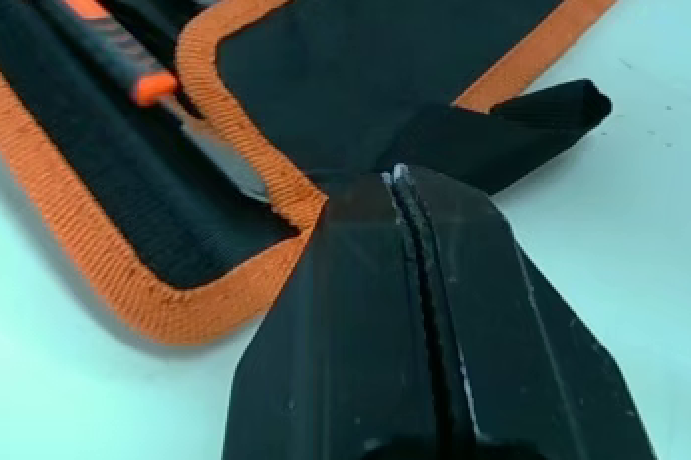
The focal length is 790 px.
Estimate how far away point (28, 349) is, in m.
0.14
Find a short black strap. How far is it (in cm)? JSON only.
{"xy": [494, 148], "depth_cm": 16.3}
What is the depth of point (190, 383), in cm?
13.6
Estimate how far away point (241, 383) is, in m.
0.07
